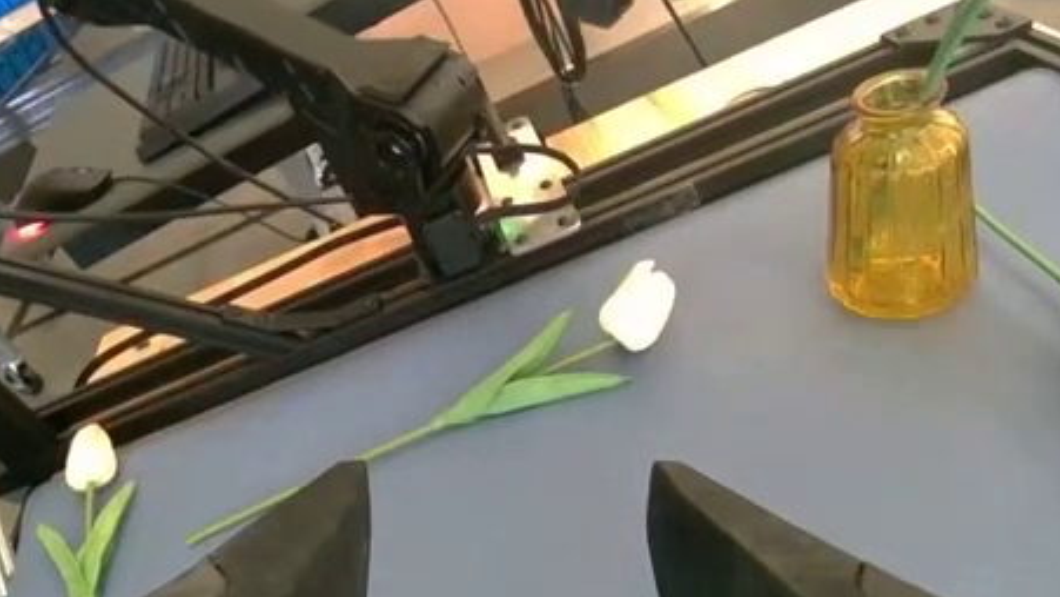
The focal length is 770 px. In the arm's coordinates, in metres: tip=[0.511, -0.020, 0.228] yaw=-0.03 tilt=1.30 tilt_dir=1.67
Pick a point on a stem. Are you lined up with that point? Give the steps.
Stem: at (1018, 243)
Going straight down, the gripper lands: below the picture
Offset right in the picture ≈ 0.210 m
Offset up in the picture ≈ 0.257 m
Picture right, in the arm's axes = (cos(yaw), sin(yaw)) = (cos(-0.03), sin(-0.03)) = (1.000, -0.030)
Picture up, in the arm's axes = (-sin(yaw), cos(yaw)) = (0.030, 1.000)
Move = offset right * picture right + offset up * picture up = 0.210 * (1.000, -0.030) + 0.257 * (0.030, 1.000) = (0.218, 0.251) m
Target = tip + move = (0.511, -0.020) + (0.218, 0.251) = (0.729, 0.231) m
Distance to move = sqrt(0.218^2 + 0.251^2) = 0.332 m
Lined up (within 0.02 m)? 0.332 >= 0.02, so no
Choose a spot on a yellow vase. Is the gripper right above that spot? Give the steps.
Yellow vase: at (903, 238)
Going straight down, the gripper lands: below the picture
Offset right in the picture ≈ 0.152 m
Offset up in the picture ≈ 0.243 m
Picture right, in the arm's axes = (cos(yaw), sin(yaw)) = (cos(-0.03), sin(-0.03)) = (1.000, -0.030)
Picture up, in the arm's axes = (-sin(yaw), cos(yaw)) = (0.030, 1.000)
Move = offset right * picture right + offset up * picture up = 0.152 * (1.000, -0.030) + 0.243 * (0.030, 1.000) = (0.159, 0.238) m
Target = tip + move = (0.511, -0.020) + (0.159, 0.238) = (0.670, 0.218) m
Distance to move = sqrt(0.159^2 + 0.238^2) = 0.286 m
Lined up (within 0.02 m)? 0.286 >= 0.02, so no
